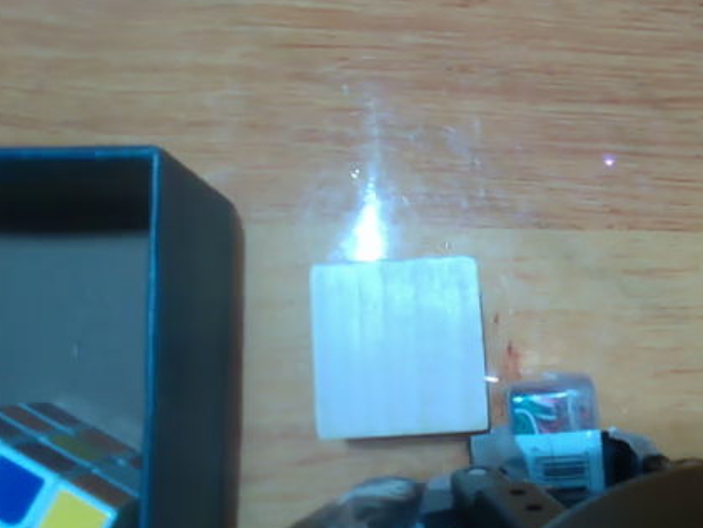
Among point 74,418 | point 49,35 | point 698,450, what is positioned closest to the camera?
point 698,450

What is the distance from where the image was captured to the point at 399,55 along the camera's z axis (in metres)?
0.275

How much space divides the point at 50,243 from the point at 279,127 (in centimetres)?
8.9

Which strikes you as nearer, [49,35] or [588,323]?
[588,323]

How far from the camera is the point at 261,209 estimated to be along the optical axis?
0.896ft

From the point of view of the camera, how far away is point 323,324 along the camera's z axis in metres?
0.215

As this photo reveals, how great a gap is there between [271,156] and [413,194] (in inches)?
2.07

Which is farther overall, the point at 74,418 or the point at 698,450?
the point at 74,418

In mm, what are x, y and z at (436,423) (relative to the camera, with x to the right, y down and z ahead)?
(24, 44, 208)

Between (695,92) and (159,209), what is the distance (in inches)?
7.41

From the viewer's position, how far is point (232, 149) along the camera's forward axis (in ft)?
0.909

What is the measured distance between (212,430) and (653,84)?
0.192 m

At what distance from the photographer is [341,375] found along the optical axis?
213 mm

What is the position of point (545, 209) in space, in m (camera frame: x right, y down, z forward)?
(0.068, -0.019, 0.262)

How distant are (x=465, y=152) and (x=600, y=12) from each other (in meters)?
0.071

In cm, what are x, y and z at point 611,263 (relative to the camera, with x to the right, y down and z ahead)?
(9.1, 0.0, 25.7)

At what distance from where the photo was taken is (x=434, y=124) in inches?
10.65

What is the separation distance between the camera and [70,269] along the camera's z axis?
0.276 meters

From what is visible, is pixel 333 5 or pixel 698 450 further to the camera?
pixel 333 5

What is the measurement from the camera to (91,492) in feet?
0.689

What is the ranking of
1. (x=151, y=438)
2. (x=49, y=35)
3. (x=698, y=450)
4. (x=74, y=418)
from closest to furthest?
1. (x=151, y=438)
2. (x=698, y=450)
3. (x=74, y=418)
4. (x=49, y=35)

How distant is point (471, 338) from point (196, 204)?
9.0 centimetres

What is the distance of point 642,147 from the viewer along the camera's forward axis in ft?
0.857
